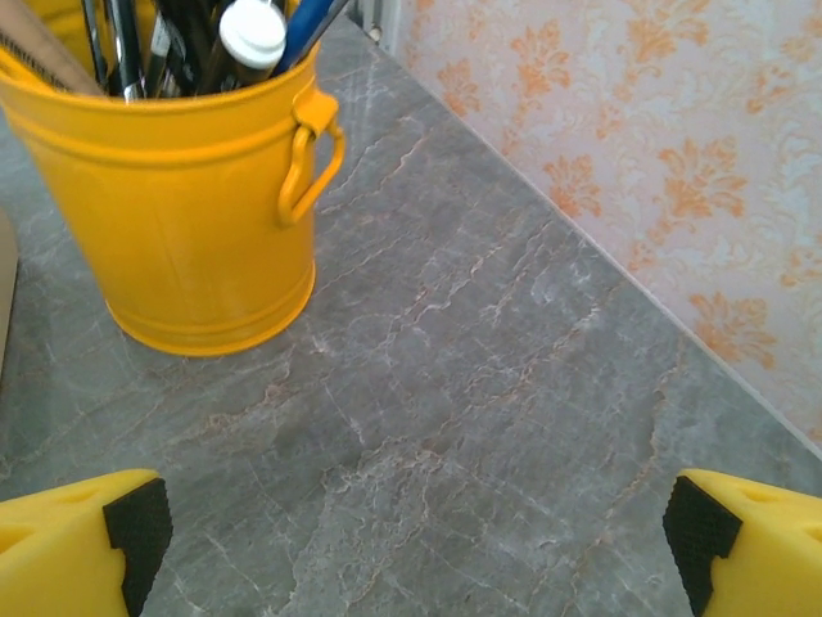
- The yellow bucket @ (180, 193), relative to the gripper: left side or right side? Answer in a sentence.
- Aligning the TCP with the yellow bucket @ (180, 193) requires a shift to the left.
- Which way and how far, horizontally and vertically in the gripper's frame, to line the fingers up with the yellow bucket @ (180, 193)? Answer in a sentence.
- The gripper should go 2.6 inches to the left and 1.5 inches up.
